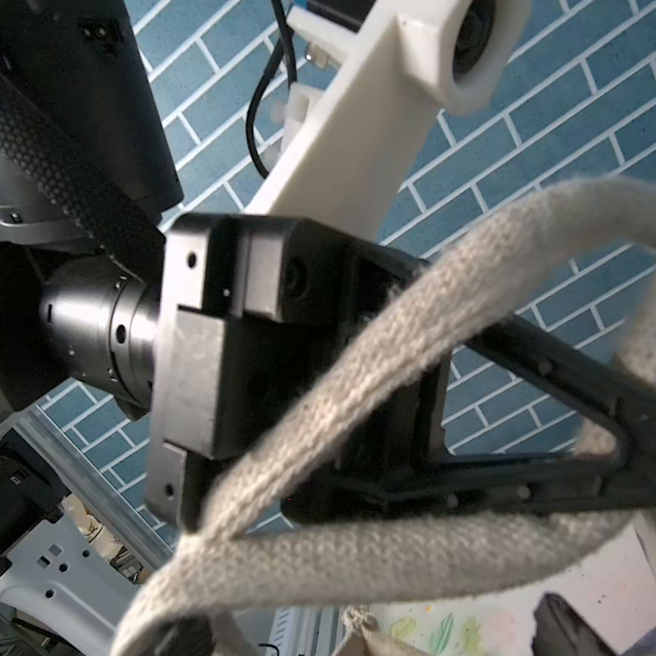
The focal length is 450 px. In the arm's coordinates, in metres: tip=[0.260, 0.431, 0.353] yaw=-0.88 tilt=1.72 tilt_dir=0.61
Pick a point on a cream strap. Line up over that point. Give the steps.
Cream strap: at (404, 357)
Where the gripper would land: (356, 620)
Error right in the image ≈ 0.035 m
Error up in the image ≈ 0.001 m
Image right, in the arm's axes = (cos(yaw), sin(yaw)) = (cos(-0.88), sin(-0.88)) = (0.637, -0.771)
Image up, in the arm's axes = (-sin(yaw), cos(yaw)) = (0.771, 0.637)
Move = error right × image right + error up × image up = 0.035 × (0.637, -0.771) + 0.001 × (0.771, 0.637) = (0.023, -0.026) m
Goal = tip + move = (0.260, 0.431) + (0.023, -0.026) = (0.283, 0.405) m
Length of the move = √(0.023² + (-0.026)²) = 0.035 m
Already lined up (within 0.02 m)? 0.035 ≥ 0.02, so no
